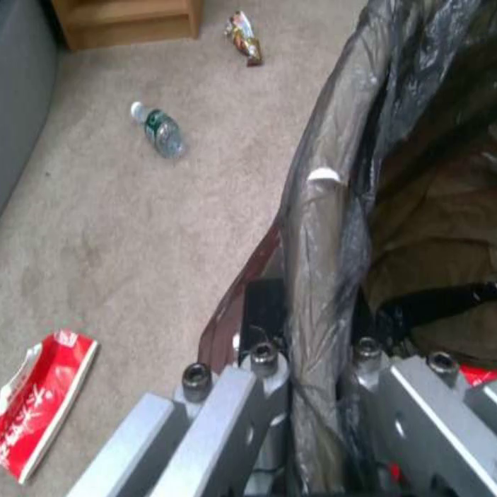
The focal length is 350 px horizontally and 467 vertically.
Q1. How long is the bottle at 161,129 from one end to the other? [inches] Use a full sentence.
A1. The real-world length of the bottle at 161,129 comes to approximately 5.6 inches.

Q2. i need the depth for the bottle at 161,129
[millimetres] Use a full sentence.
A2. The bottle at 161,129 has a depth from the camera of 725 millimetres.

